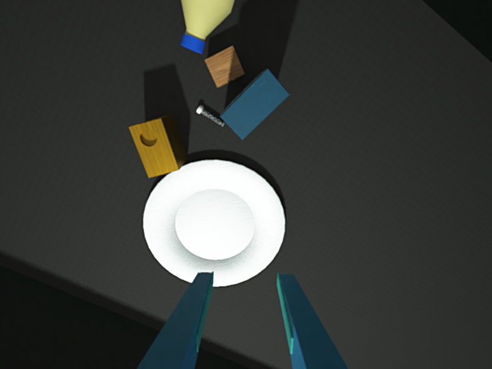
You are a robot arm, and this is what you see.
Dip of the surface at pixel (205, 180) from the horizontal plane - 15 deg
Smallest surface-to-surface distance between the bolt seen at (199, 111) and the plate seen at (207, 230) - 53 mm
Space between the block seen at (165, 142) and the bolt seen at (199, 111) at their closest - 38 mm
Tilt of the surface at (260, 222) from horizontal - 18 deg
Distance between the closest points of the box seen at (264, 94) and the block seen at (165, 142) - 79 mm
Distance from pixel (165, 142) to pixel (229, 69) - 135 mm
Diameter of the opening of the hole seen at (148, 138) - 23 mm
